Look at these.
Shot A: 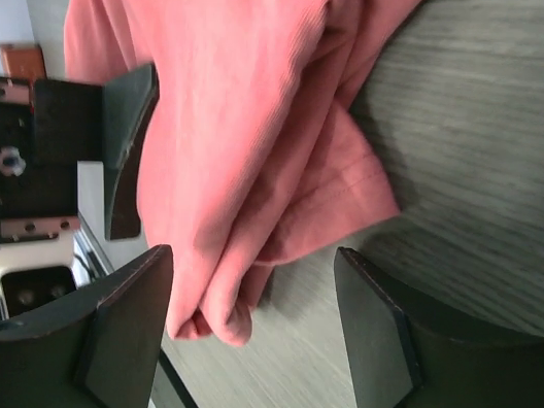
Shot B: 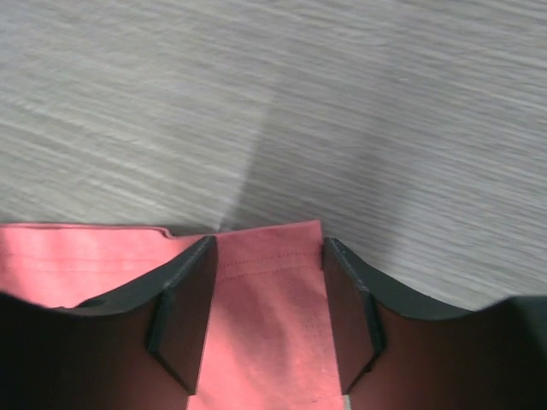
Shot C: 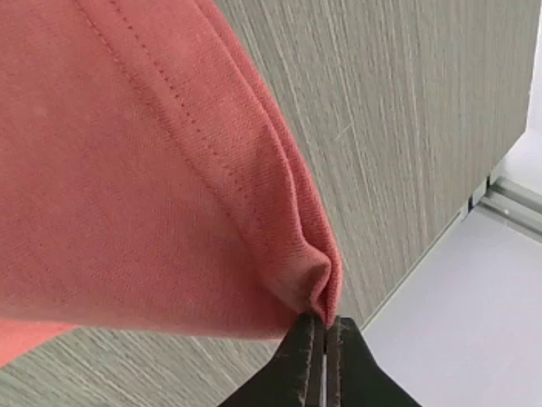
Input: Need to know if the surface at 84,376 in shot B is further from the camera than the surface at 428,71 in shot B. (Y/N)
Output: N
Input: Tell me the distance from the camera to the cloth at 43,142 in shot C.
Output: 16.0 centimetres
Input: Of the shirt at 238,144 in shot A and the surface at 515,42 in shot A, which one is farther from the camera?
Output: the shirt at 238,144 in shot A
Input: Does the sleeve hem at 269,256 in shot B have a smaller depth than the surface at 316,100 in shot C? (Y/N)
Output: Y
